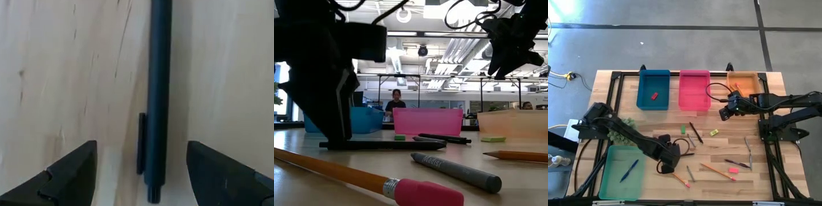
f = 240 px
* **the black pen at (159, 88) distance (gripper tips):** 3.1 centimeters.
